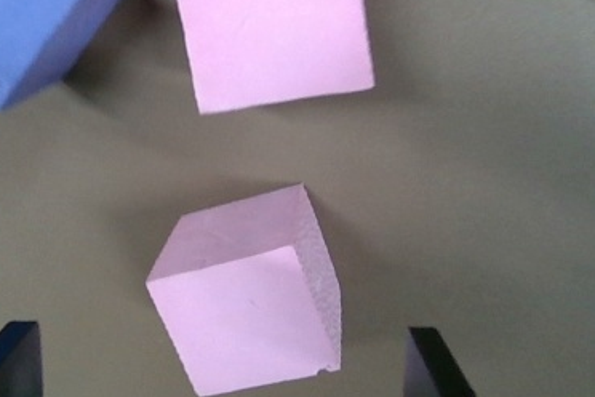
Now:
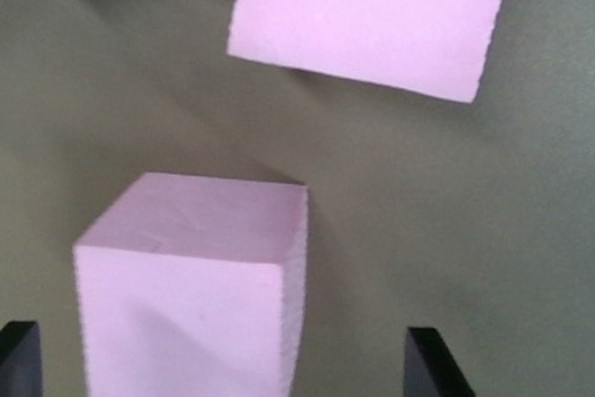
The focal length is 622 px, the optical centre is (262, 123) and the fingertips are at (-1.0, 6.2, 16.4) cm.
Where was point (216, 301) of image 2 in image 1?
[257, 287]
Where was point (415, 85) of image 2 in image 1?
[331, 89]
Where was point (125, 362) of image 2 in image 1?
[210, 356]
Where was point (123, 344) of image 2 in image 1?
[205, 343]
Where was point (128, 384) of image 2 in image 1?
[219, 373]
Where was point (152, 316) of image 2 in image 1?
[217, 315]
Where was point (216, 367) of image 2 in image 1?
[276, 336]
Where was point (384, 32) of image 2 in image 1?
[296, 62]
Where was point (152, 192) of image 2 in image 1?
[190, 228]
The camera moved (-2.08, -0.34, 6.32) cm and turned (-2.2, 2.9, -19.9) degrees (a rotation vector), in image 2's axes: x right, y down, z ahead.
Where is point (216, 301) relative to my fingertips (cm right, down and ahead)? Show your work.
In image 1: (257, 287)
Lens distortion: small
Without the rotation = (257, 287) rotated by (2.2, -2.9, 19.9) degrees = (175, 246)
Disparity in y = 246 - 301 = -55 px
Pixels from centre = 246 - 123 = 123 px
Depth = (focal length * move down - pixels from centre * move ahead) / disparity = (622 * (-0.34) - 123 * 6.32) / (-55) = (-211.48 - 777.36) / (-55) = -988.84 / (-55) = 18.0 cm
Right of the camera = (x - centre x) * depth / focal length = (216 - 262) * 18.0 / 622 = -1.3 cm
Down from the camera = (y - centre y) * depth / focal length = (301 - 123) * 18.0 / 622 = 5.2 cm
From the fingertips = (right, down, depth) - fingertips = (-1.3, 5.2, 18.0) - (-1.0, 6.2, 16.4) = (-0.3, -1.0, 1.6) cm
Is that point where the fingertips would close? no
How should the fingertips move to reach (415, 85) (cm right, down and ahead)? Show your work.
In image 1: (331, 89)
Lens distortion: small
Without the rotation = (331, 89) rotated by (2.2, -2.9, 19.9) degrees = (312, 86)
Disparity in x = 312 - 415 = -103 px
Pixels from centre = 312 - 262 = 50 px
Depth = (focal length * move right - pixels from centre * move ahead) / disparity = (622 * (-2.08) - 50 * 6.32) / (-103) = (-1293.76 - 316) / (-103) = -1609.76 / (-103) = 15.6 cm
Right of the camera = (x - centre x) * depth / focal length = (415 - 262) * 15.6 / 622 = 3.8 cm
Down from the camera = (y - centre y) * depth / focal length = (85 - 123) * 15.6 / 622 = -1.0 cm
From the fingertips = (right, down, depth) - fingertips = (3.8, -1.0, 15.6) - (-1.0, 6.2, 16.4) = (4.8, -7.2, -0.8) cm
Is that point where the fingertips would close? no
